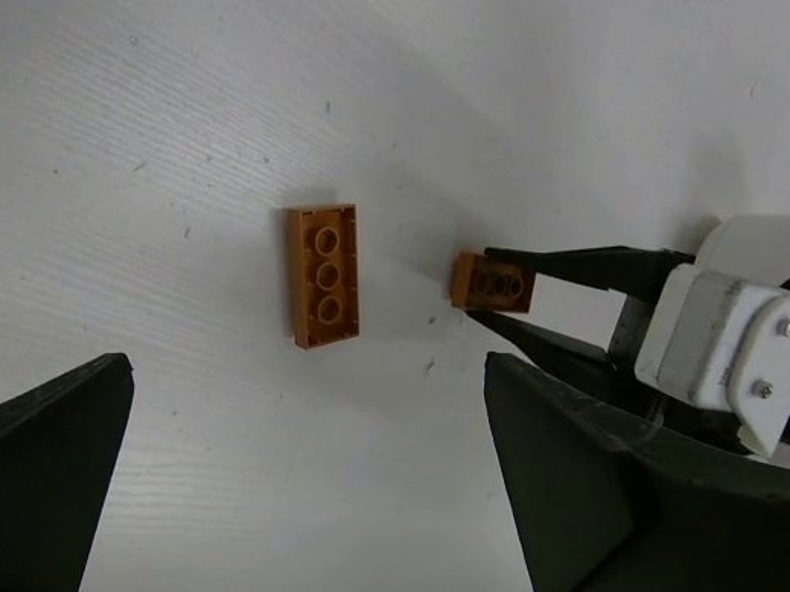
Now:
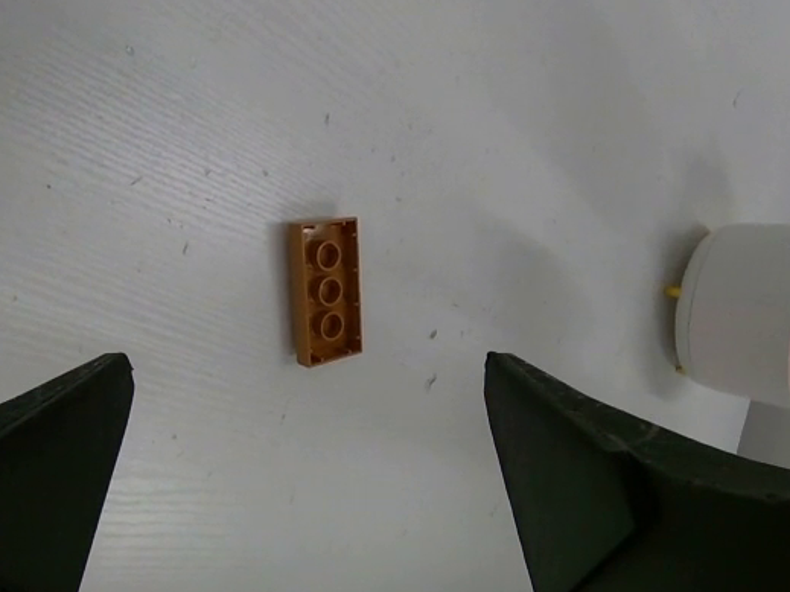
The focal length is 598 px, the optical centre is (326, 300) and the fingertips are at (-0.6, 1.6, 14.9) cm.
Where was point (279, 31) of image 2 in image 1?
[281, 20]
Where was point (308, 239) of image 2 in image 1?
[306, 225]
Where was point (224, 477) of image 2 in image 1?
[223, 452]
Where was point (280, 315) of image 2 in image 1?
[279, 298]
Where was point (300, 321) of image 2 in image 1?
[298, 304]
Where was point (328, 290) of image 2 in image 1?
[326, 274]
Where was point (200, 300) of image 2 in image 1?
[200, 282]
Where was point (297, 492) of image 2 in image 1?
[294, 469]
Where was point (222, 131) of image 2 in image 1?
[224, 119]
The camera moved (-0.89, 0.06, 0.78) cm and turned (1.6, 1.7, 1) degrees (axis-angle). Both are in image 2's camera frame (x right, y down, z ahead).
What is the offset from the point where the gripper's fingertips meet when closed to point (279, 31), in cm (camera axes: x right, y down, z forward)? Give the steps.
In image 1: (281, 20)
Lens distortion: small
Without the rotation = (281, 20) rotated by (-1.6, -1.7, -1) degrees = (259, 40)
Shift in x = 259 − 279 = -20 px
Pixels from centre = 259 − 326 = -67 px
Depth = (focal length × move right − pixels from centre × move ahead) / shift = (598 × (-0.89) − (-67) × 0.78) / (-20) = (-532.22 − (-52.26)) / (-20) = -479.96 / (-20) = 24.0 cm
Right of the camera = (x − centre x) × depth / focal length = (279 − 326) × 24.0 / 598 = -1.9 cm
Down from the camera = (y − centre y) × depth / focal length = (31 − 300) × 24.0 / 598 = -10.8 cm
From the fingertips = (right, down, depth) − fingertips = (-1.9, -10.8, 24.0) − (-0.6, 1.6, 14.9) = (-1.3, -12.4, 9.1) cm
Between the fingers? no
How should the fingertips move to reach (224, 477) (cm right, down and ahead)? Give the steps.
In image 1: (223, 452)
Lens distortion: small
Without the rotation = (223, 452) rotated by (-1.6, -1.7, -1) degrees = (207, 473)
Shift in x = 207 − 224 = -17 px
Pixels from centre = 207 − 326 = -119 px
Depth = (focal length × move right − pixels from centre × move ahead) / shift = (598 × (-0.89) − (-119) × 0.78) / (-17) = (-532.22 − (-92.82)) / (-17) = -439.4 / (-17) = 25.8 cm
Right of the camera = (x − centre x) × depth / focal length = (224 − 326) × 25.8 / 598 = -4.4 cm
Down from the camera = (y − centre y) × depth / focal length = (477 − 300) × 25.8 / 598 = 7.6 cm
From the fingertips = (right, down, depth) − fingertips = (-4.4, 7.6, 25.8) − (-0.6, 1.6, 14.9) = (-3.8, 6.0, 10.9) cm
Between the fingers? no
